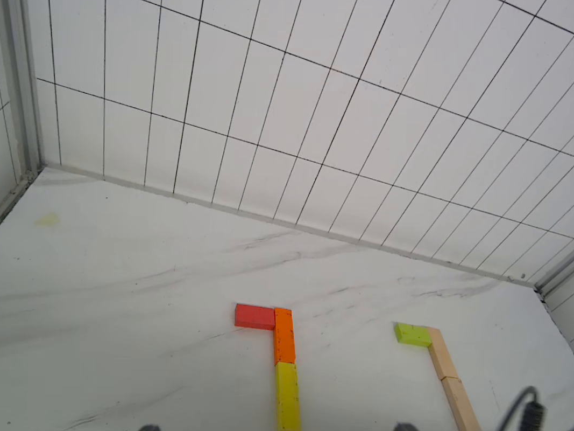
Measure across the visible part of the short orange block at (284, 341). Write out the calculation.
Real size: about 7.9 cm
Edges: (283, 308), (285, 363)
Size in the image = sqrt((285 - 283)^2 + (363 - 308)^2) = 55 px
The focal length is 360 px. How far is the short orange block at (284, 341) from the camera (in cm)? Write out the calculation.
Depth = focal length * real size / size in the image = 360 * 7.9 / 55 = 51.7 cm
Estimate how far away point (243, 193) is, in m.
0.726
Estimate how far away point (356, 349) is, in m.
0.585
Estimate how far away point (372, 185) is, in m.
0.718
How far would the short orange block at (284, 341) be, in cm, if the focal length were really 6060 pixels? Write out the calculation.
Depth = focal length * real size / size in the image = 6060 * 7.9 / 55 = 870.4 cm
